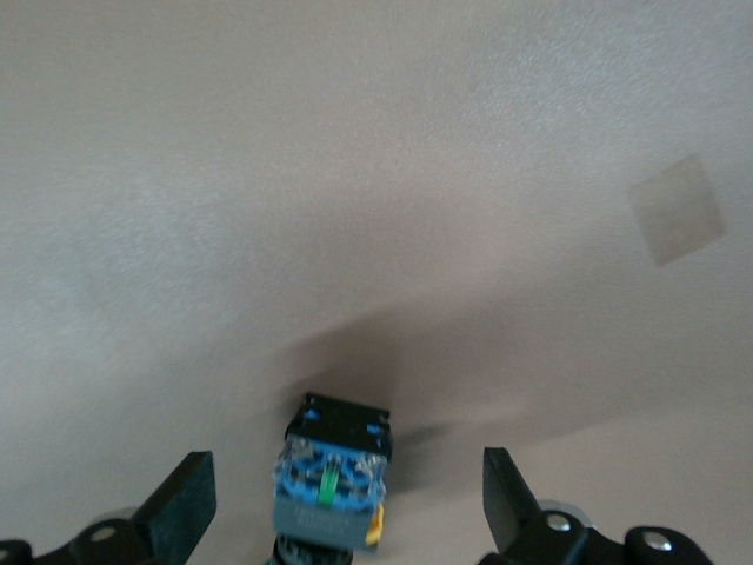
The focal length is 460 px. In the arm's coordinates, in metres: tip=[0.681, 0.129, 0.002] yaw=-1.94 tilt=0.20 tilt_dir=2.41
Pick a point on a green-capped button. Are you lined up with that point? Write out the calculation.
Green-capped button: at (331, 485)
Spot straight below the gripper: (351, 460)
Error right in the image ≈ -0.004 m
Error up in the image ≈ 0.003 m
Image right, in the arm's axes = (cos(yaw), sin(yaw)) = (cos(-1.94), sin(-1.94)) = (-0.361, -0.933)
Image up, in the arm's axes = (-sin(yaw), cos(yaw)) = (0.933, -0.361)
Move = error right · image right + error up · image up = -0.004 · (-0.361, -0.933) + 0.003 · (0.933, -0.361) = (0.004, 0.003) m
New position = tip + move = (0.681, 0.129) + (0.004, 0.003) = (0.685, 0.132) m
Distance to move = √(0.004² + 0.003²) = 0.005 m
Lined up (within 0.02 m)? 0.005 < 0.02, so yes
